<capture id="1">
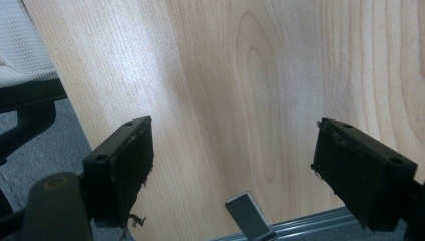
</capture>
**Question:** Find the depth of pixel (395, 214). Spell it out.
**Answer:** sixty-six millimetres

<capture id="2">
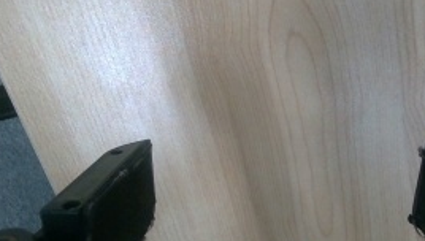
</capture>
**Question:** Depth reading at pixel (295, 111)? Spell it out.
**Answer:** one hundred fifty-eight millimetres

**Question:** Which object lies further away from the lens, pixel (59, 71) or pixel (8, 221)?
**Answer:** pixel (8, 221)

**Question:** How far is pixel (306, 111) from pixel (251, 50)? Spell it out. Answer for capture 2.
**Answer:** thirty-eight millimetres

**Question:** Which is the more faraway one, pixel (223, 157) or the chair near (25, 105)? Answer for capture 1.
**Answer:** the chair near (25, 105)

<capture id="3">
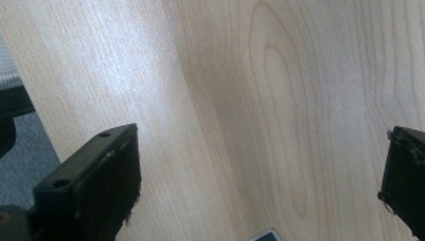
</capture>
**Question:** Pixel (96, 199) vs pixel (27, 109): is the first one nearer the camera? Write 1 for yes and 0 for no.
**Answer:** 1

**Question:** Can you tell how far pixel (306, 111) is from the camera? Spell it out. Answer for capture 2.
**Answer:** one hundred fifty-eight millimetres

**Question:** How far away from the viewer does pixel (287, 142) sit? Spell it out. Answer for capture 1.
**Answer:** one hundred sixty-four millimetres

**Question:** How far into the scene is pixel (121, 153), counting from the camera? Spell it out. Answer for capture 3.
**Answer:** eighty-eight millimetres

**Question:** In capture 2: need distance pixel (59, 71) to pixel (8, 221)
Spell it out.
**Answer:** nine hundred two millimetres

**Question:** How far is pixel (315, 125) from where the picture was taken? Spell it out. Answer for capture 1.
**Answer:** one hundred sixty-two millimetres

